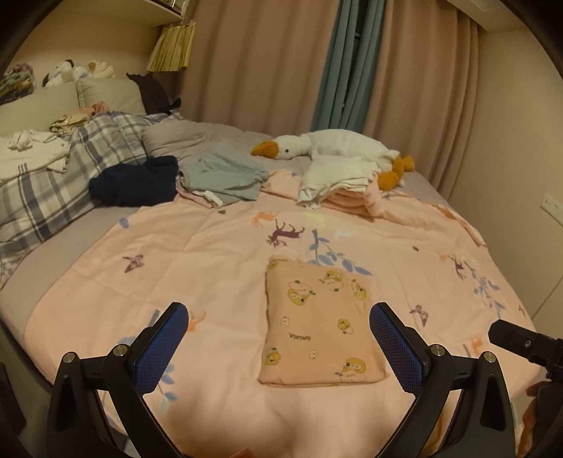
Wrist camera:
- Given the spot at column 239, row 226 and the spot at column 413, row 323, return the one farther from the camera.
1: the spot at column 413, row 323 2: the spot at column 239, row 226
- 2
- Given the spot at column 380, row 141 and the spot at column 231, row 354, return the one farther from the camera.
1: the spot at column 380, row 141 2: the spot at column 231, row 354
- 1
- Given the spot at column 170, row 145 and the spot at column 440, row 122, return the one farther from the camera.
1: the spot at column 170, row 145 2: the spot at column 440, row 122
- 2
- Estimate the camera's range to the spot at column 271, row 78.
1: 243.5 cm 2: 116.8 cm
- 2
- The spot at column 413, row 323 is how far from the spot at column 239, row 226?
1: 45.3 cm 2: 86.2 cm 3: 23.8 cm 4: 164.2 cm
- 1
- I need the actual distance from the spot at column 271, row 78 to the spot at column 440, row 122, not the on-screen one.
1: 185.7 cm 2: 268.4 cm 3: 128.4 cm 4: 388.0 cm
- 3
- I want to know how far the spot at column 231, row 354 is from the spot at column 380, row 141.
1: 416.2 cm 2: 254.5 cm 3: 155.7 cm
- 3
